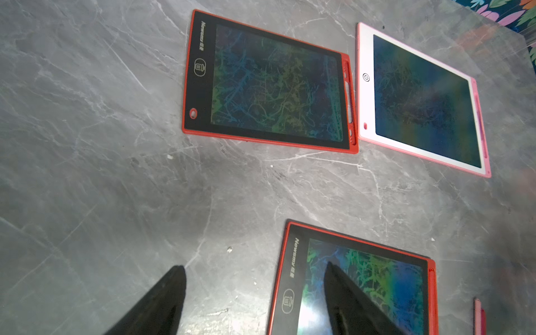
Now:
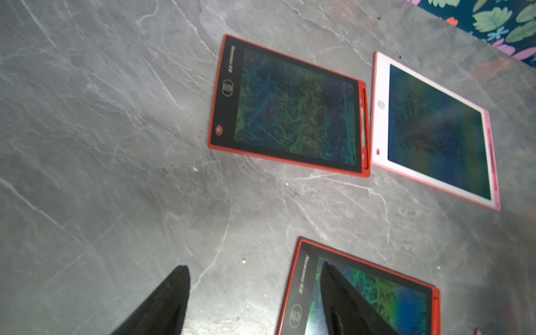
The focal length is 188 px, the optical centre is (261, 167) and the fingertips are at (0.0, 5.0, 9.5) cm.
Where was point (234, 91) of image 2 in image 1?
[207, 70]
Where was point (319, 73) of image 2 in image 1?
[299, 47]
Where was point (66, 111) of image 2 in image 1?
[15, 102]
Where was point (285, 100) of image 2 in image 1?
[264, 77]
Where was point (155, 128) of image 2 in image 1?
[121, 115]
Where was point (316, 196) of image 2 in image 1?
[303, 176]
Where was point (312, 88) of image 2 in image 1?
[292, 64]
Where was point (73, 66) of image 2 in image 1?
[19, 51]
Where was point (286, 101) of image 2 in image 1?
[265, 79]
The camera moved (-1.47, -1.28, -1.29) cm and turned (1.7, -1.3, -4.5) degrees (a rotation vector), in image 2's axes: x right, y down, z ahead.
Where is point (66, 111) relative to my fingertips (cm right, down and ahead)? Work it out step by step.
In image 1: (15, 102)
Lens distortion: small
Without the rotation = (15, 102) rotated by (-1.7, 1.3, 4.5) degrees = (34, 92)
Parallax in x = 34 - 66 = -32 px
Pixels from centre = 34 - 261 = -227 px
Depth = (focal length * move right - pixels from centre * move ahead) / parallax = (188 * (-1.47) - (-227) * (-1.29)) / (-32) = (-276.36 - 292.83) / (-32) = -569.19 / (-32) = 17.8 cm
Right of the camera: about -18.6 cm
Down from the camera: about -5.0 cm
From the fingertips = (right, down, depth) - fingertips = (-18.6, -5.0, 17.8) - (0.0, 5.0, 9.5) = (-18.6, -10.0, 8.3) cm
Between the fingers? no
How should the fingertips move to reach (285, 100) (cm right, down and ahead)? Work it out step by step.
In image 1: (264, 77)
Lens distortion: small, but non-square pixels can throw off triangulation
Estimated depth: about 24.7 cm
Right of the camera: about 3.2 cm
Down from the camera: about -8.3 cm
From the fingertips = (right, down, depth) - fingertips = (3.2, -8.3, 24.7) - (0.0, 5.0, 9.5) = (3.2, -13.3, 15.2) cm
Between the fingers? no
